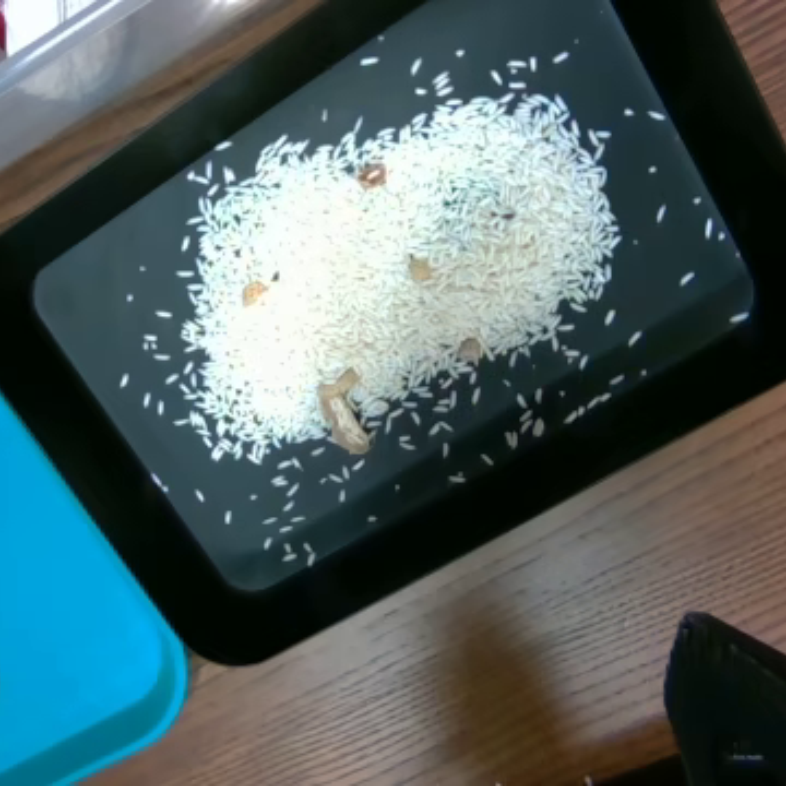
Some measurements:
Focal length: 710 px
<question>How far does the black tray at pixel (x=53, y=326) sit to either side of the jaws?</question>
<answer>left 11.5 centimetres</answer>
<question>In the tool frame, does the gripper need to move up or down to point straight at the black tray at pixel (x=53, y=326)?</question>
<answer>down</answer>
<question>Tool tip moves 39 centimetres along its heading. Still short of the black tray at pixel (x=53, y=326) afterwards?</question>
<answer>no</answer>
